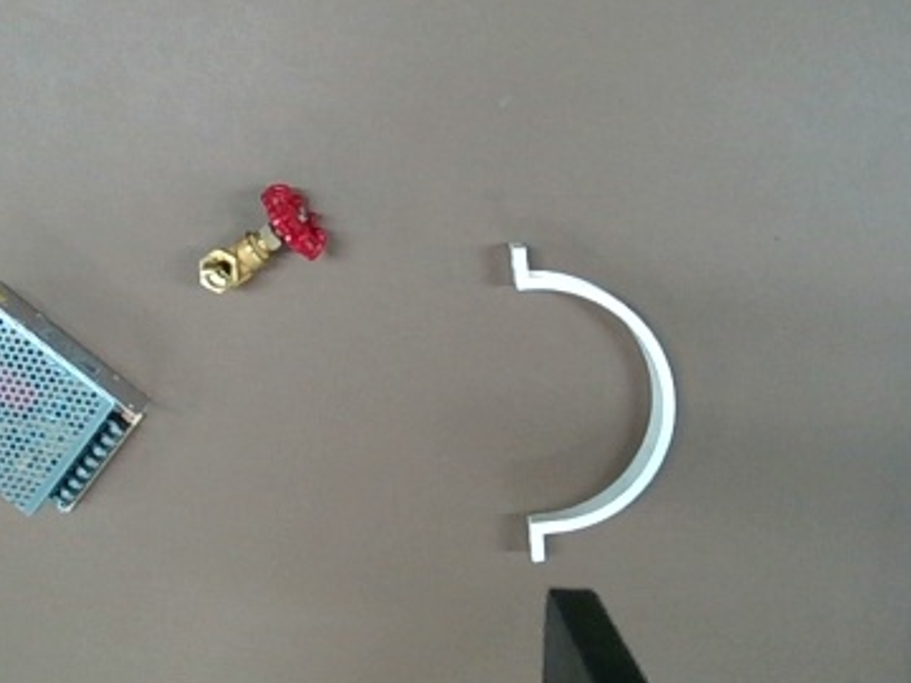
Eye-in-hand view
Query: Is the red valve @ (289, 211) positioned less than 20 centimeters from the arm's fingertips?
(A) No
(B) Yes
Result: A
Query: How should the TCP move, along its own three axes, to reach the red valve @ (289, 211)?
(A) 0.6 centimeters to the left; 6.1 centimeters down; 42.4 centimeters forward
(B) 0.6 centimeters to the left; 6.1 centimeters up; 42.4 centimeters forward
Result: B
